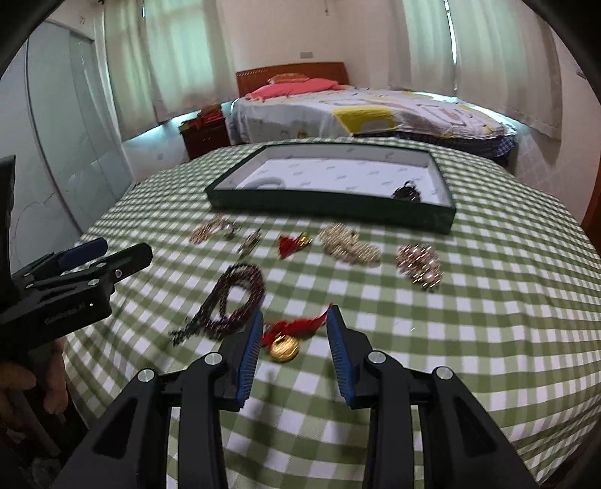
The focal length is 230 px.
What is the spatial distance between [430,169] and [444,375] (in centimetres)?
37.0

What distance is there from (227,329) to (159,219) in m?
0.281

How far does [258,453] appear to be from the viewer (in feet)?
0.330

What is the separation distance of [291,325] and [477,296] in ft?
0.544

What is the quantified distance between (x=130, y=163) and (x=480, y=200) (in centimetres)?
292.3

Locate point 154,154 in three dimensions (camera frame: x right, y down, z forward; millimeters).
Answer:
(-1558, -1164, 2055)

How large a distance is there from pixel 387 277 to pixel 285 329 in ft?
0.327

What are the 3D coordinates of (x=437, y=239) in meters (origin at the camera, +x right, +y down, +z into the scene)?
(0.157, -0.021, 0.215)

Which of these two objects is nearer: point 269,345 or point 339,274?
point 269,345

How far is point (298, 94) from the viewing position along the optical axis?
171.6 centimetres

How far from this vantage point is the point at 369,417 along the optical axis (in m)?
0.108

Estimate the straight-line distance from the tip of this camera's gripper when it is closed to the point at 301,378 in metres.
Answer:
0.044

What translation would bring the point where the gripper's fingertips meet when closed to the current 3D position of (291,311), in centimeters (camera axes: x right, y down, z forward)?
(-0.2, 0.6, 5.1)

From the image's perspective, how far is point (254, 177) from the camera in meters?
0.392

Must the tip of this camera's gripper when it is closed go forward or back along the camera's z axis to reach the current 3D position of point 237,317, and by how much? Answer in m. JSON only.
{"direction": "forward", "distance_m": 0.044}

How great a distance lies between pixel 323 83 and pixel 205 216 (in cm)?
229.0

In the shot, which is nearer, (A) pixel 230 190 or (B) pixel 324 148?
(A) pixel 230 190

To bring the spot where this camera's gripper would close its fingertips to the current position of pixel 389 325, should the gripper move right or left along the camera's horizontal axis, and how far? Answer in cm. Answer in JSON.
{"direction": "right", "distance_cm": 7.1}

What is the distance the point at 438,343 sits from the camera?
136mm

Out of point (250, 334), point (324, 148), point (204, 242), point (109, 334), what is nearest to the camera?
point (250, 334)

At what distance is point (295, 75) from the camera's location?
178.9cm

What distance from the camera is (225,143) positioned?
2.016m

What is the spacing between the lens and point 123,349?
0.525 ft

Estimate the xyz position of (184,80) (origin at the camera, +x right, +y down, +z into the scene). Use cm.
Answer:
(-113.0, -184.6, 164.8)

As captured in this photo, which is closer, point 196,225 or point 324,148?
point 196,225

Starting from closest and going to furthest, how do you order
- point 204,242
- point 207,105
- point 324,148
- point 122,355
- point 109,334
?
1. point 122,355
2. point 109,334
3. point 204,242
4. point 324,148
5. point 207,105

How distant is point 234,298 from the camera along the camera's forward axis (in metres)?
0.198
